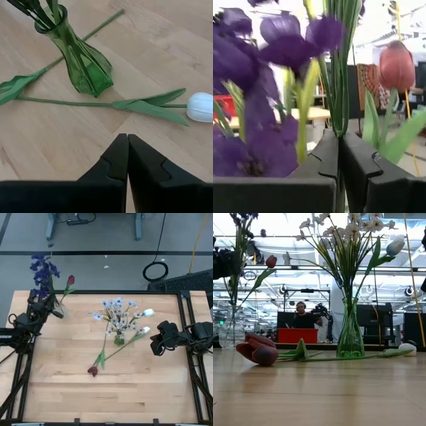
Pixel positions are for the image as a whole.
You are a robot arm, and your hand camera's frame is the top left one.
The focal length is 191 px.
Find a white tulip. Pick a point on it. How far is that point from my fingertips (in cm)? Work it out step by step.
Where the fingertips would meet: at (128, 140), depth ≈ 10.9 cm
White tulip: at (209, 108), depth ≈ 21.1 cm
Forward = object depth - fingertip depth = 21.1 - 10.9 = 10.2 cm
Right of the fingertips ≈ 9.9 cm
Down from the fingertips ≈ -1.9 cm
Total distance = √(forward² + right² + down²) = √(10.2² + 9.9² + (-1.9)²) = 14.3 cm
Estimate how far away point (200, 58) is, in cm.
26.2
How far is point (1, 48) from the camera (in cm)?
39.2
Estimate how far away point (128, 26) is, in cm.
31.7
